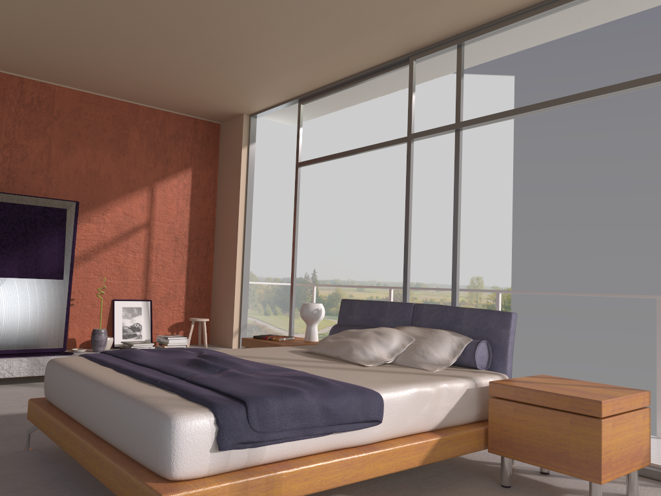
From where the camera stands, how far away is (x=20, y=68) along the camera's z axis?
19.2ft

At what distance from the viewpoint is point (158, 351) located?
3.75m

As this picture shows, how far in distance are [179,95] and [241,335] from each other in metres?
2.90

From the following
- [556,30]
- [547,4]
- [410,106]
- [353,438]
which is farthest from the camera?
[410,106]

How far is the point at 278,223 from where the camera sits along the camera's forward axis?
78.8 feet

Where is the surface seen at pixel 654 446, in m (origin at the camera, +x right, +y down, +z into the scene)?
(2.16, 1.32, 3.81)

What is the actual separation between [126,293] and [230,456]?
487 centimetres

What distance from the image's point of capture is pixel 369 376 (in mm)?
3156

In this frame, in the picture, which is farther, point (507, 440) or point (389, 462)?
point (507, 440)

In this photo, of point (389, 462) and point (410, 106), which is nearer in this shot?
point (389, 462)

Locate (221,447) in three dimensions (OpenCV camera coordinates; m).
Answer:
(-0.41, 0.76, 2.18)

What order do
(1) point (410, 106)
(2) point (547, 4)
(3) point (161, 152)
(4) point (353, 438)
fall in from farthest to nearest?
(3) point (161, 152) > (1) point (410, 106) > (2) point (547, 4) > (4) point (353, 438)

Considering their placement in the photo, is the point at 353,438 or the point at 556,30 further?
the point at 556,30

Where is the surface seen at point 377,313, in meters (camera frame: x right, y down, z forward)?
(0.37, 0.52, 4.58)

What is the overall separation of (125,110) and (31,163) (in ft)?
4.08

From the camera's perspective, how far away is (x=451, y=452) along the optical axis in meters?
3.01

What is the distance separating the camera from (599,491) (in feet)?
9.01

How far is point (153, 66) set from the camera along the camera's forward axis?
565 cm

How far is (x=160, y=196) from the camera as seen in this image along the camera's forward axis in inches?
275

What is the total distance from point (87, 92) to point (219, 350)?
3916 millimetres

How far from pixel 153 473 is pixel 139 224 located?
16.3 ft

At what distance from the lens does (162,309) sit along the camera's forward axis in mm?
6953

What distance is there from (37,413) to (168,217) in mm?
3960
